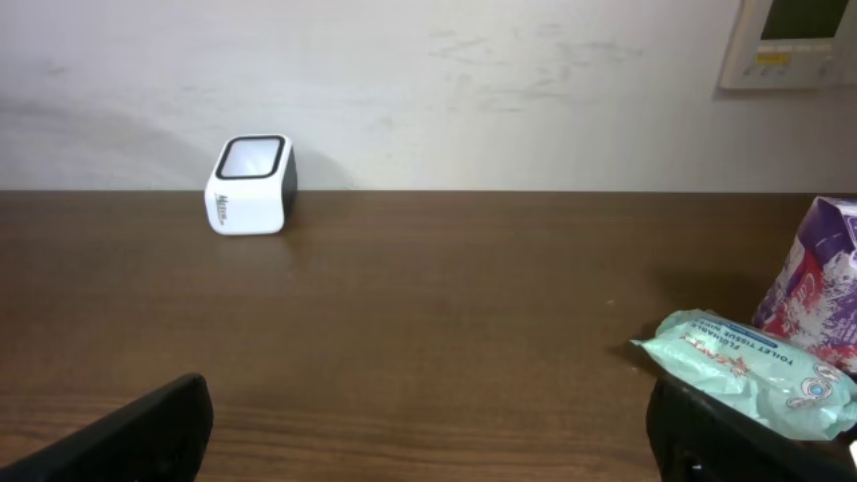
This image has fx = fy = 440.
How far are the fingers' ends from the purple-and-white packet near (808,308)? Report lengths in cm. around 31.3 cm
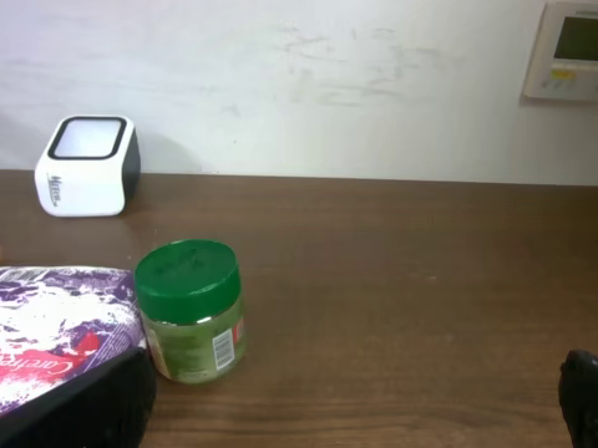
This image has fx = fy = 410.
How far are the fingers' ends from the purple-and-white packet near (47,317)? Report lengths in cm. around 25.0 cm
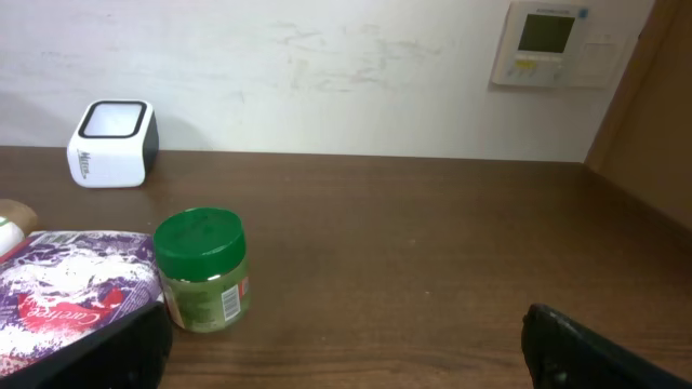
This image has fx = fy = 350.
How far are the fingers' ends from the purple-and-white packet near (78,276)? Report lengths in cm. around 24.5 cm
